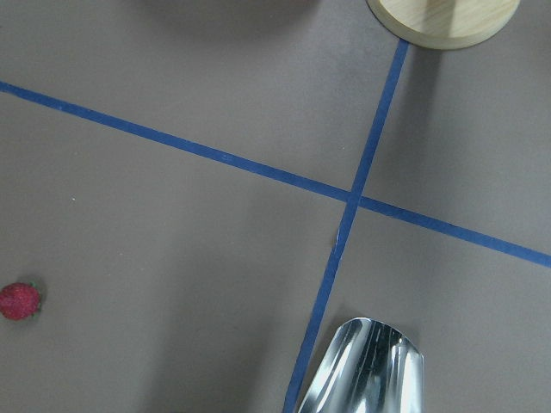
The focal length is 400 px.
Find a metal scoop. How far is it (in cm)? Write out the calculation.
Position in the image: (365, 371)
Endpoints: (319, 365), (423, 365)
Size in the image = 423 − 319 = 104 px
Physical size ≈ 8.4 cm
Depth = focal length × physical size ÷ size in the image = 400 × 8.4 ÷ 104 = 32.3 cm
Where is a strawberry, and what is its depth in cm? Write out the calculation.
Position in the image: (18, 301)
Endpoints: (21, 281), (21, 320)
Size in the image = 320 − 281 = 39 px
Physical size ≈ 3.2 cm
Depth = focal length × physical size ÷ size in the image = 400 × 3.2 ÷ 39 = 32.8 cm
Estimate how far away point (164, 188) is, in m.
0.360
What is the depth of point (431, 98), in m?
0.364
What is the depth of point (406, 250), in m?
0.345
